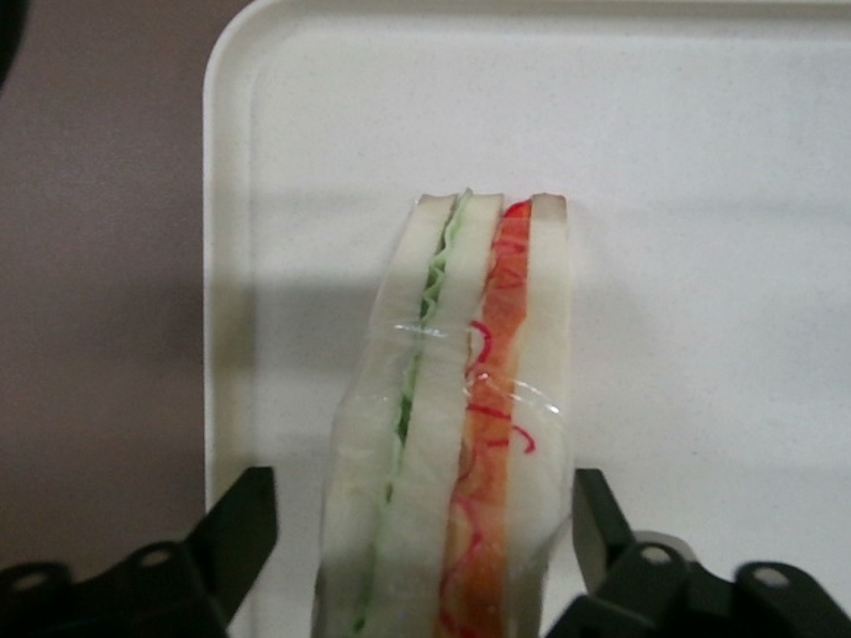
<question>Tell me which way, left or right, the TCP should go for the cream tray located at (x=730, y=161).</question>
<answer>right</answer>
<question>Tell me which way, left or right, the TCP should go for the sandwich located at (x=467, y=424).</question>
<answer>right</answer>
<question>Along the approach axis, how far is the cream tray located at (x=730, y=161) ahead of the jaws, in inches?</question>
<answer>1.3</answer>
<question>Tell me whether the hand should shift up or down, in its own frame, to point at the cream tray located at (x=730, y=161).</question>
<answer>up</answer>
